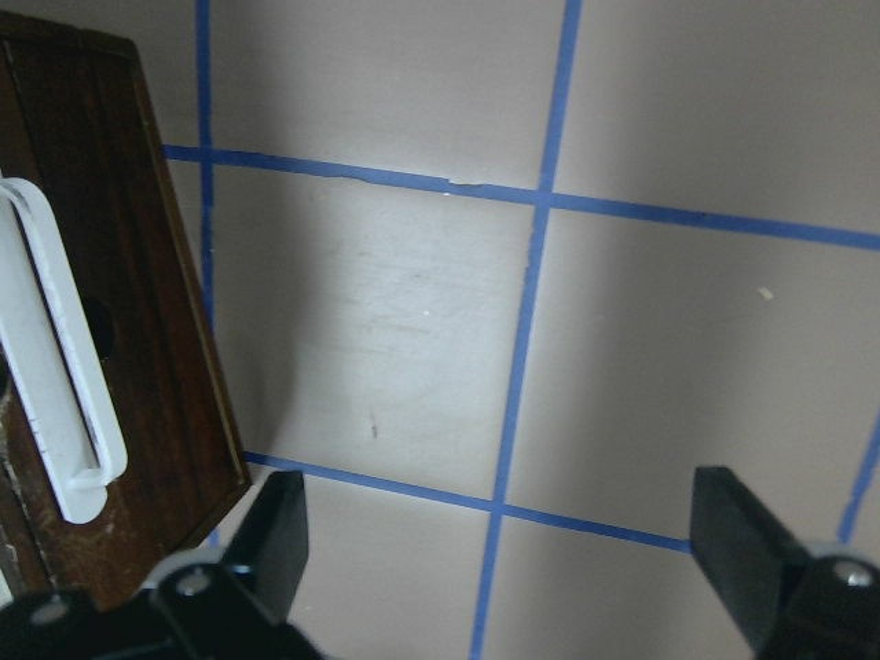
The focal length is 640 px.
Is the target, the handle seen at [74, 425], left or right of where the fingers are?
Left

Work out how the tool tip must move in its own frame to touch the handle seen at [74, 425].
Left by 21.8 centimeters, down by 5.2 centimeters, forward by 17.5 centimeters

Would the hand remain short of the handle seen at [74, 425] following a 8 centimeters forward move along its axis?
Yes

